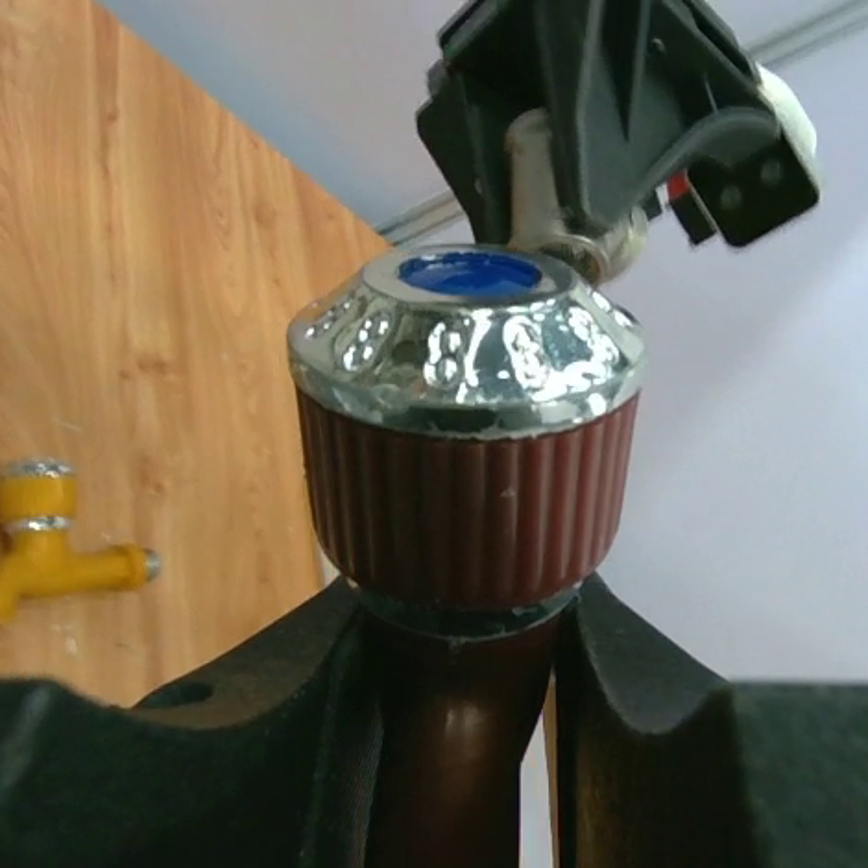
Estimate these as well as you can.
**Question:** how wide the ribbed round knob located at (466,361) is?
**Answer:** 1.4in.

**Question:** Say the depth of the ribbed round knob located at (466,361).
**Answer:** 2.9in.

